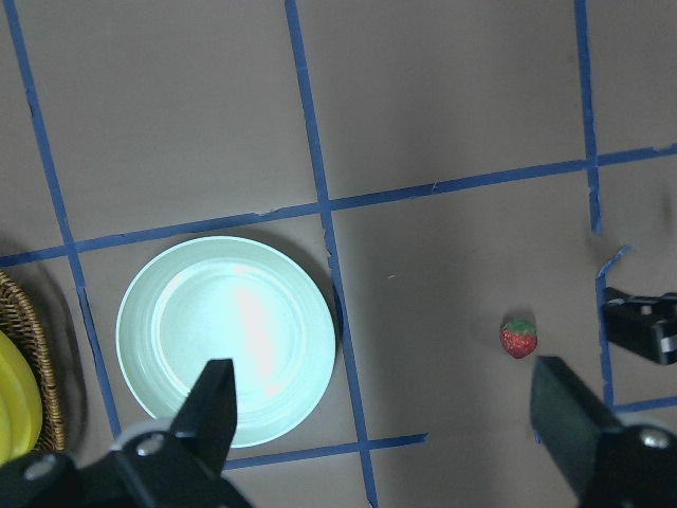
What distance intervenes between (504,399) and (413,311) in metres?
0.125

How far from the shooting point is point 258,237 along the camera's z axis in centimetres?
45.1

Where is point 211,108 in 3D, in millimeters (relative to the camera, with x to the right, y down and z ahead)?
(-118, -125, 431)

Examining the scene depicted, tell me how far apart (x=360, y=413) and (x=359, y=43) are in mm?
339

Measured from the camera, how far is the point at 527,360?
0.469 m

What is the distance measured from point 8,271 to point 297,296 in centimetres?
27.2

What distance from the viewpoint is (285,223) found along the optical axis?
0.448 metres

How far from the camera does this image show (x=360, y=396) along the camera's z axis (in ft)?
1.568

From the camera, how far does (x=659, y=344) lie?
1.023 feet

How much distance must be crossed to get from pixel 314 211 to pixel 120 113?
0.190m

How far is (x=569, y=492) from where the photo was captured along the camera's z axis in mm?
494

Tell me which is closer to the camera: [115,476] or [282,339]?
[115,476]

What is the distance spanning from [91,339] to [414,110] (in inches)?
14.48

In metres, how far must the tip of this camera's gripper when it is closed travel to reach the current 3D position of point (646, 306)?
0.278

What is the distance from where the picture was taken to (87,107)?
43.2cm

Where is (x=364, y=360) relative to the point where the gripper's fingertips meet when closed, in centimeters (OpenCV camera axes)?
(0.5, 6.5, 31.2)

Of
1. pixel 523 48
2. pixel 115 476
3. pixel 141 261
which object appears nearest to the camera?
pixel 115 476

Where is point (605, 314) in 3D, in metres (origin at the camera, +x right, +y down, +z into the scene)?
(0.197, 0.048, 0.376)

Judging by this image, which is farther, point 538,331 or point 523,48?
point 538,331

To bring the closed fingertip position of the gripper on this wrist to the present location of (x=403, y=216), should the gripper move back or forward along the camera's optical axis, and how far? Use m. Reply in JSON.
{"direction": "forward", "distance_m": 0.286}

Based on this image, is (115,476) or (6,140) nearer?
(115,476)

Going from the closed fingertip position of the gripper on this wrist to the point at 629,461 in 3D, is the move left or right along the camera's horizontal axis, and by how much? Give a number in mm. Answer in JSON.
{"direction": "right", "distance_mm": 43}

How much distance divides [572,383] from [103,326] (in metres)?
0.450

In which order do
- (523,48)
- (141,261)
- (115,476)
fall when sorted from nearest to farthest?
1. (115,476)
2. (523,48)
3. (141,261)

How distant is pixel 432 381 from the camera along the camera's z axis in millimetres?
474

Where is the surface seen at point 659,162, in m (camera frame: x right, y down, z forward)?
(0.274, -0.078, 0.433)

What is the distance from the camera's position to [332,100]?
0.428 metres
